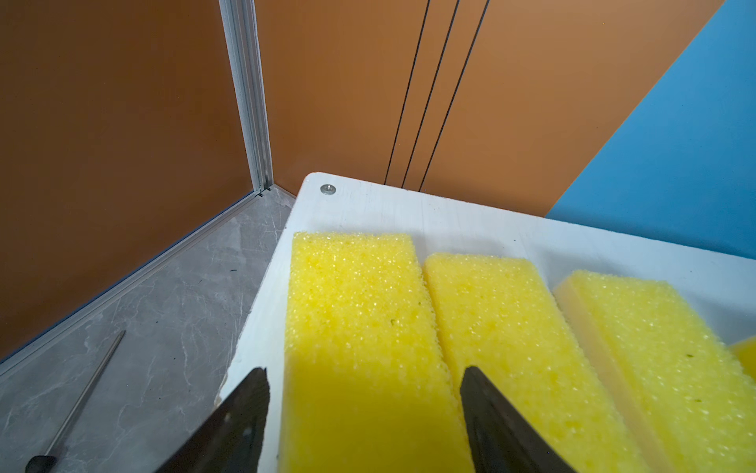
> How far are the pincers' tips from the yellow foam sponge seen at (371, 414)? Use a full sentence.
The Euclidean distance from the gripper fingertips to the yellow foam sponge seen at (371, 414) is 1.0 cm.
